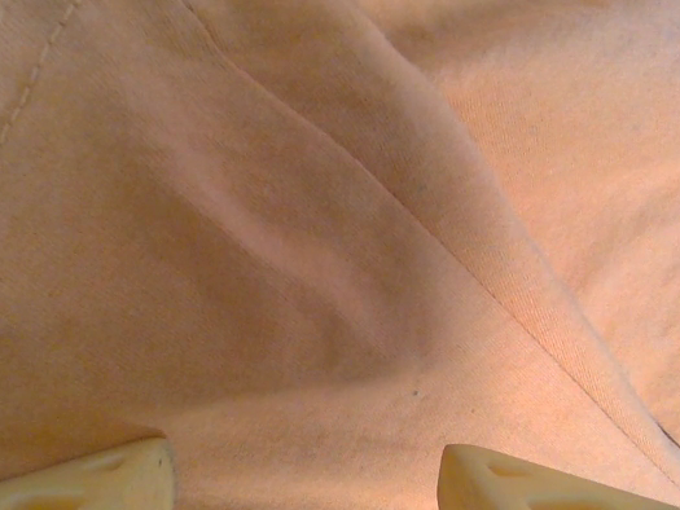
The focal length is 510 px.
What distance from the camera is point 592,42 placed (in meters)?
0.142

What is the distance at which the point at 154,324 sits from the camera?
0.293ft

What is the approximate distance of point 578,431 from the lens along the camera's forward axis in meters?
0.150

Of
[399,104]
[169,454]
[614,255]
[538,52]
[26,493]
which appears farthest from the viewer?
[614,255]

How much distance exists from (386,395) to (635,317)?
9.4 cm

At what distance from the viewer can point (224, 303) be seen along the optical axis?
0.095 m

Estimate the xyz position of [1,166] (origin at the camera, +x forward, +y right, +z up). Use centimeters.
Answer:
(7.6, -5.3, 1.4)

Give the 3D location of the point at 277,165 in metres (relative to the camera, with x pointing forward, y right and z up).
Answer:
(0.100, -0.012, 0.017)

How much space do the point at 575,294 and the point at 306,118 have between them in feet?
0.306

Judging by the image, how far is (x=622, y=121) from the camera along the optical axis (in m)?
0.154

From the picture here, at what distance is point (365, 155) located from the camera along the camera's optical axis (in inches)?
4.31

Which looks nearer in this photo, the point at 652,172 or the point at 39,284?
the point at 39,284

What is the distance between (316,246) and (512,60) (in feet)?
0.232

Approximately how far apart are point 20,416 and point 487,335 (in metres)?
0.103

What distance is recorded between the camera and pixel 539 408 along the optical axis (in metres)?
0.141

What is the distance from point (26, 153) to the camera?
0.078 meters

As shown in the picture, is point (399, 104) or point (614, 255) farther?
point (614, 255)

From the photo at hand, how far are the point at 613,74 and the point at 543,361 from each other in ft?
0.269

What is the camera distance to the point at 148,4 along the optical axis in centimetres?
8.6

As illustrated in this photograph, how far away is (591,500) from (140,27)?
3.99 inches

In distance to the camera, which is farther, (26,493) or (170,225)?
(170,225)

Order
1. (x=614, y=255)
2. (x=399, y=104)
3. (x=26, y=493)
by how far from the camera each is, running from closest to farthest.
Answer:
(x=26, y=493), (x=399, y=104), (x=614, y=255)

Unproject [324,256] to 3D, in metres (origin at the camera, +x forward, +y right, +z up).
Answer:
(0.105, -0.003, 0.000)
